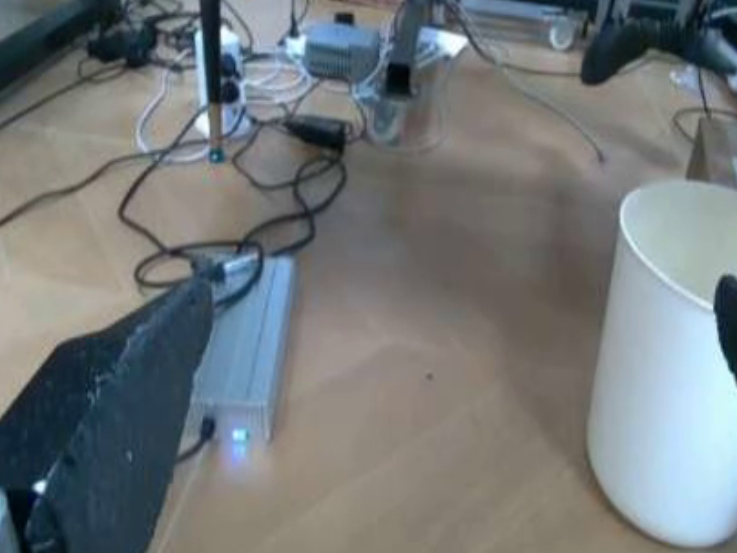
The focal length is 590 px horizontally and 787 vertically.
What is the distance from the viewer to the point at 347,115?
4.715 feet

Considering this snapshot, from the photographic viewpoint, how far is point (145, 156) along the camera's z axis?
1.24 metres

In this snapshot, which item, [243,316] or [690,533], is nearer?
[690,533]

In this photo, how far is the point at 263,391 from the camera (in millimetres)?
727

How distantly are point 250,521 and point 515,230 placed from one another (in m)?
0.67

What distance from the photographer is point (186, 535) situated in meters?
0.64

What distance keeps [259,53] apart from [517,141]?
757 millimetres

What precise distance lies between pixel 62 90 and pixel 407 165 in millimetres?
853

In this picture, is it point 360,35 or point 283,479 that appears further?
point 360,35

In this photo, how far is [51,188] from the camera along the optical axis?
1140mm

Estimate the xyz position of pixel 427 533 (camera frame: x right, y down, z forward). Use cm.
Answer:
(6.7, 21.4, 65.1)

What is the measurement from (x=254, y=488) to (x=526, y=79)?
130.7 centimetres

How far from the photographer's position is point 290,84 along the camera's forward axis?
155.2cm

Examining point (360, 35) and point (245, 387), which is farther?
point (360, 35)

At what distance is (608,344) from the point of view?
24.75 inches

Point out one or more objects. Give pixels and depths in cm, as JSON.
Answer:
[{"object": "cream bucket", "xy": [699, 354], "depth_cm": 51.7}]

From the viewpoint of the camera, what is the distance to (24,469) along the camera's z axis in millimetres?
73

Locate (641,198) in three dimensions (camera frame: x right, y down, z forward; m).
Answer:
(0.307, -0.066, 0.643)
